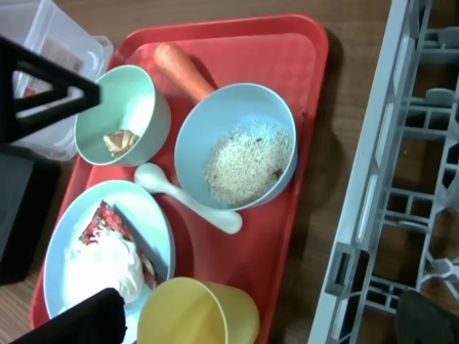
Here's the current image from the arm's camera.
[request] Were the photo reflected across its vertical midline, where would the bowl @ <133, 108> end up, left or right?
[reply] right
[request] Could a small rightward step, from the camera's view, help line the gripper up with the orange carrot?
[reply] no
